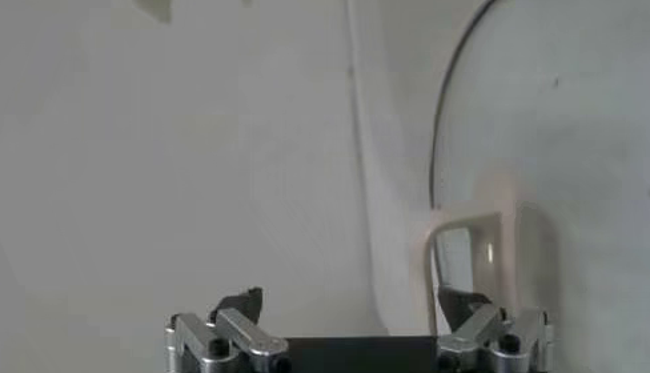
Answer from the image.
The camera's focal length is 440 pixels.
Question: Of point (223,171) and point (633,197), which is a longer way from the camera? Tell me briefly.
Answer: That would be point (223,171).

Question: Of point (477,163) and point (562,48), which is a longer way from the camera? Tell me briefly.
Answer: That would be point (477,163).

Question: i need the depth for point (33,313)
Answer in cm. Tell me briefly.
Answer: 59.2 cm.

